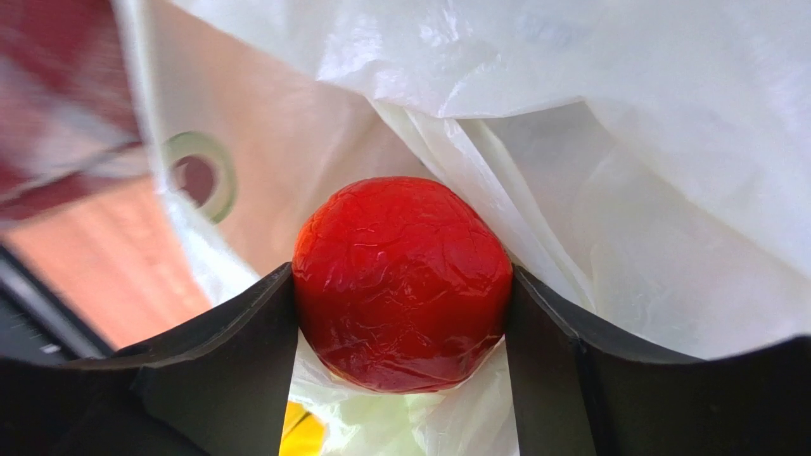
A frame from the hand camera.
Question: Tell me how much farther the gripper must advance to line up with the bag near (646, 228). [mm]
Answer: 39 millimetres

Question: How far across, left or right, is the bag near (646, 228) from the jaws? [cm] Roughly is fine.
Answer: right by 12 centimetres

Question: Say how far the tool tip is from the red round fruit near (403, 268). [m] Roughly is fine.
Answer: 0.03 metres

